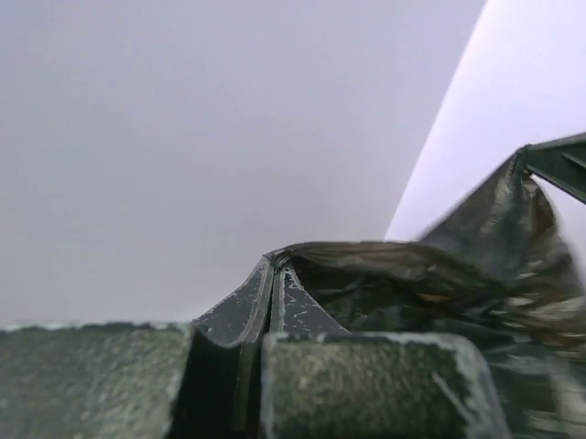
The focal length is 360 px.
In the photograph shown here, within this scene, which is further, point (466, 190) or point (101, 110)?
point (466, 190)

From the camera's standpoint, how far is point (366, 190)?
841mm

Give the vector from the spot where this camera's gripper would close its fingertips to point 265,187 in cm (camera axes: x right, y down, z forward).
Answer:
(-4.1, -7.7, 48.4)

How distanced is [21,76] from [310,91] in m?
0.379

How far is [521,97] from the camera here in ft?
2.259

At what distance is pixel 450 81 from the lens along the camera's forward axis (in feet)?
2.579

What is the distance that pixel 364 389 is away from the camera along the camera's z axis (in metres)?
0.031

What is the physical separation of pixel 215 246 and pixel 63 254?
0.788 feet

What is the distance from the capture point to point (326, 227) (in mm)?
831

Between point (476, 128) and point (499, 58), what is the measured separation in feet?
0.453

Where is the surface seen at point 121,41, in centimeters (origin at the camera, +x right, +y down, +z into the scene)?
(-17.9, -19.0, 37.3)

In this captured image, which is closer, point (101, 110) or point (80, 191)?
point (101, 110)

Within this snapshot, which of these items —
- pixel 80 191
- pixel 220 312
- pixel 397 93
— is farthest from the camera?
pixel 397 93

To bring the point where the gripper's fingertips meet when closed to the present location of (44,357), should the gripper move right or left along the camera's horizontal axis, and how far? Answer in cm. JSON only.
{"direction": "left", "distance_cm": 1.7}

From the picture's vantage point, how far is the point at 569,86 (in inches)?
24.84

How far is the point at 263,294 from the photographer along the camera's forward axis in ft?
0.329

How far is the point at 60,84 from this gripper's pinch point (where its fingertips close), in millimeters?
350

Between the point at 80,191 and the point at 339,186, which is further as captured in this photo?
the point at 339,186

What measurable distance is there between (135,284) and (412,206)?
0.685 meters

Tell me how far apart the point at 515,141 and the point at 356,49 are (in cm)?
38.9

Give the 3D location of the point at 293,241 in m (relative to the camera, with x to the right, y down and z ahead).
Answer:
(0.004, 0.044, 0.783)

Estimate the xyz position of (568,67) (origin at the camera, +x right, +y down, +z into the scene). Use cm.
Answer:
(48.8, -27.3, 62.6)

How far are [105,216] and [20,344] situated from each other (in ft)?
1.611

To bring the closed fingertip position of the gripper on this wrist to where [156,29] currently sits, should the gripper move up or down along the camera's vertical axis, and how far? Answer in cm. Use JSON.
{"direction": "up", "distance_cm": 22.8}

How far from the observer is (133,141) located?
44.0 cm

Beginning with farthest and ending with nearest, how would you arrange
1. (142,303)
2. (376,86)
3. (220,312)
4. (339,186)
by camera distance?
(339,186) → (376,86) → (142,303) → (220,312)

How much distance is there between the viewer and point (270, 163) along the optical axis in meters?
0.608
